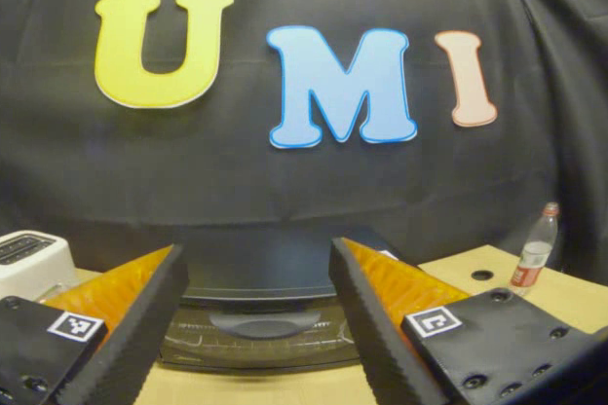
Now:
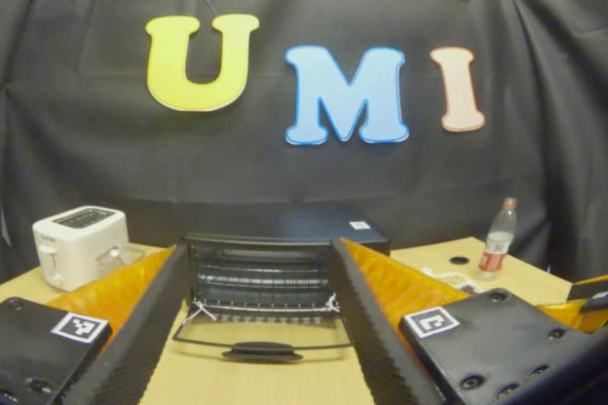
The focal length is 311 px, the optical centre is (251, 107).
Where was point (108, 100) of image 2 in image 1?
[52, 98]
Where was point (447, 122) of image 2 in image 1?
[458, 115]
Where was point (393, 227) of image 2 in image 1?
[403, 241]
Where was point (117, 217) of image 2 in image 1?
[58, 247]
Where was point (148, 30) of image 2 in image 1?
[98, 10]
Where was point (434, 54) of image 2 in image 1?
[438, 37]
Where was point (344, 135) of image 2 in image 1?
[342, 135]
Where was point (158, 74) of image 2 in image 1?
[108, 62]
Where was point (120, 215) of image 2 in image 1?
[62, 244]
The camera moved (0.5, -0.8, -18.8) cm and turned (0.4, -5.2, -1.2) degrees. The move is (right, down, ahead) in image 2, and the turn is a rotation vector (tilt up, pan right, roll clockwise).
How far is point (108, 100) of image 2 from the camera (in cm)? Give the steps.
In image 1: (52, 98)
Lens distortion: too large to triangulate
Depth by eye: about 86.9 cm
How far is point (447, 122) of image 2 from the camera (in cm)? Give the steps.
In image 1: (458, 115)
Lens distortion: too large to triangulate
Depth by eye: about 85.8 cm
